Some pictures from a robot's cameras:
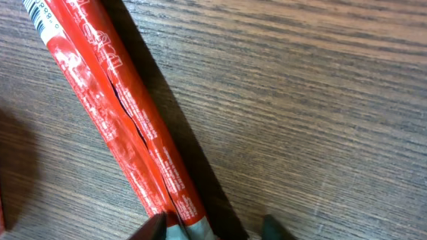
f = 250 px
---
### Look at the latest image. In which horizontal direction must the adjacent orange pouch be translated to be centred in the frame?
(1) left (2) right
2

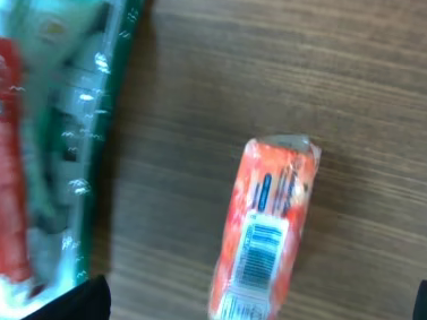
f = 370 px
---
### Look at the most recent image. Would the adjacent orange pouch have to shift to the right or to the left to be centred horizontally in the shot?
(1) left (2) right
1

